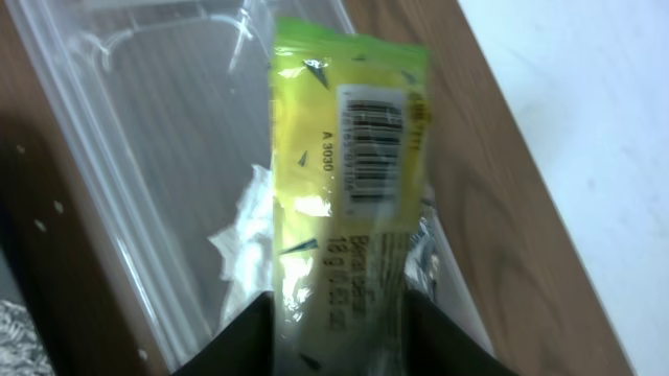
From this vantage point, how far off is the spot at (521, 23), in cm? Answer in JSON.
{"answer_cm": 30.8}
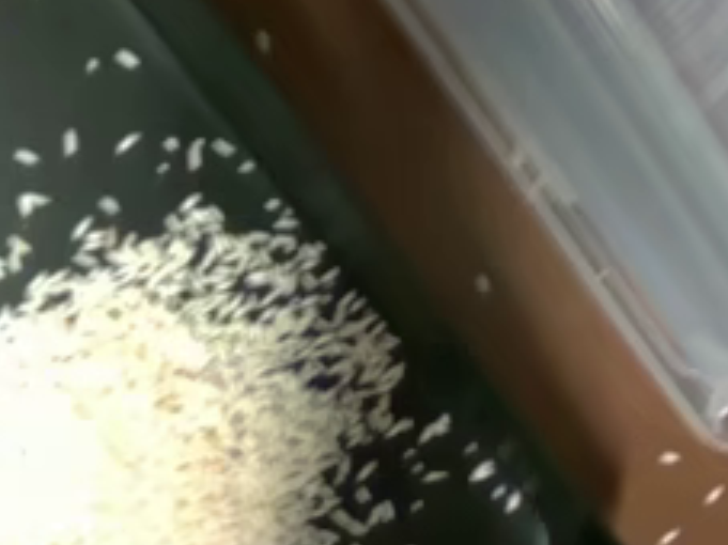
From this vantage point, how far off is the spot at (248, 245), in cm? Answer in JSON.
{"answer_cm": 30.3}
